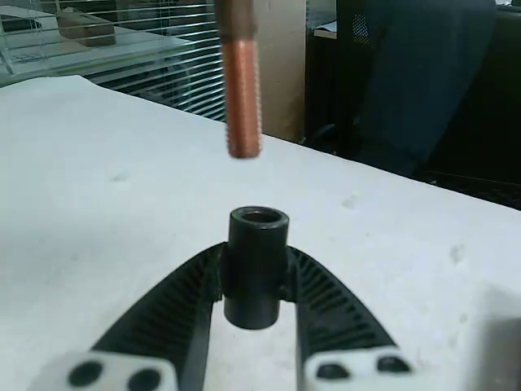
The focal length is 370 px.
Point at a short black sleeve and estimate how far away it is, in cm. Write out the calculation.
Location: (256, 268)
Edges: (246, 328), (264, 207)
Span in pixels = √((264 − 246)² + (328 − 207)²) = 122 px
Real span ≈ 4.3 cm
Distance from the camera = focal length × real span / span in pixels = 370 × 4.3 / 122 = 13.0 cm
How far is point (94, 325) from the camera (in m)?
0.239
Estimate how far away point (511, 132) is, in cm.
37.7
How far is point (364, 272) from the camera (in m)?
0.275
